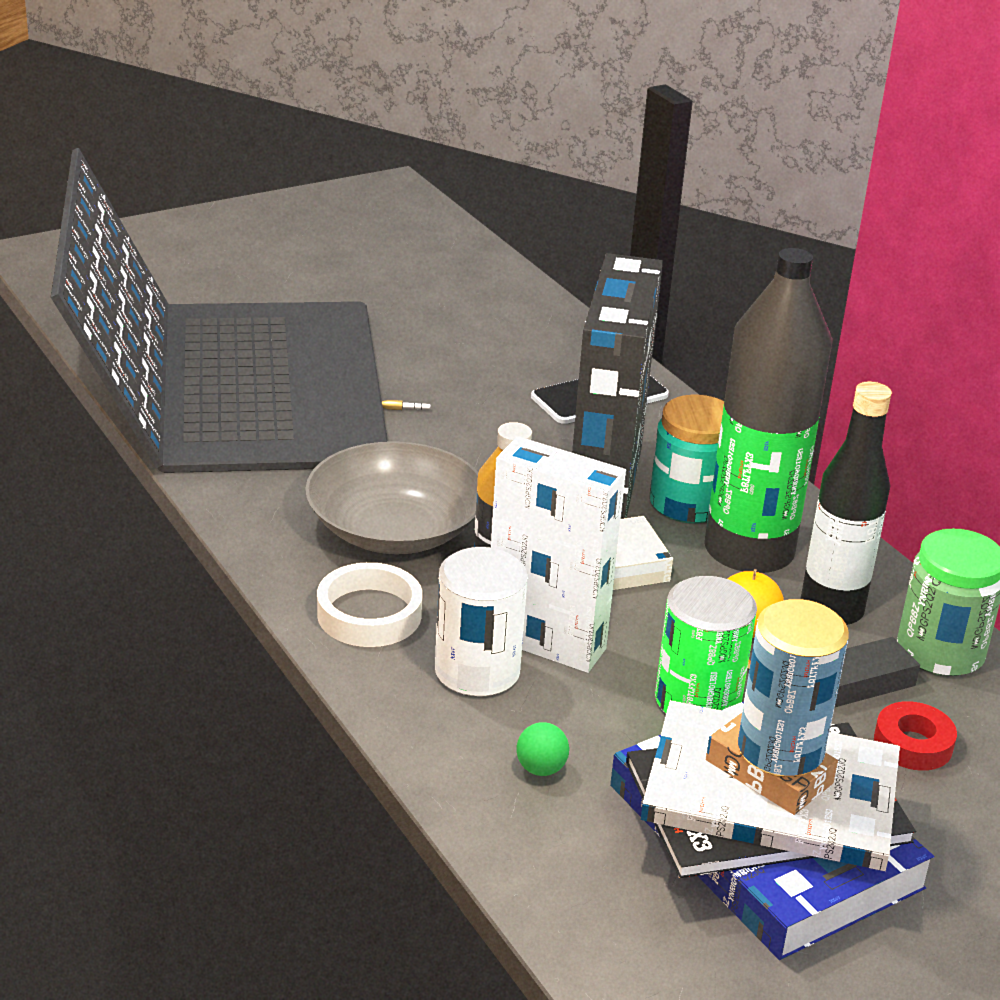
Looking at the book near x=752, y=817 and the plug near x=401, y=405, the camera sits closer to the book.
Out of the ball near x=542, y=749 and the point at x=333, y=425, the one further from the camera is the point at x=333, y=425.
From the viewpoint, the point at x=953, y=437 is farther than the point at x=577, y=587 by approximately 1.4 m.
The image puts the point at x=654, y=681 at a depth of 1.6 m.
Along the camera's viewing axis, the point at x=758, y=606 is 1.6 m out.
